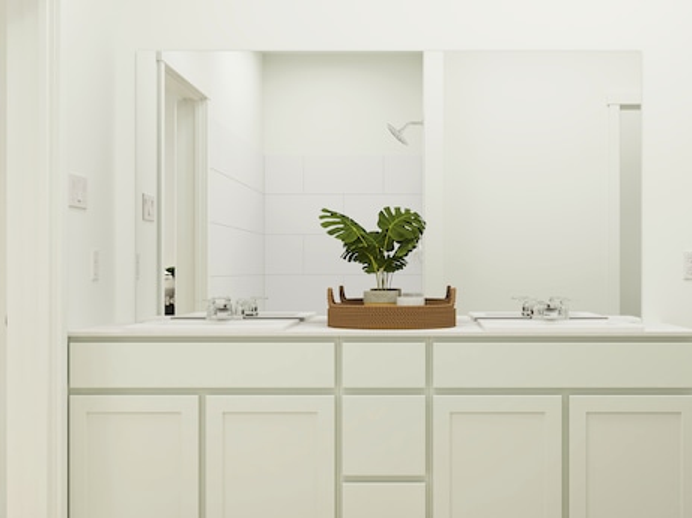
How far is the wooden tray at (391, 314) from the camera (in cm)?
236.3
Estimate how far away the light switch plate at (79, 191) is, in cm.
237.1
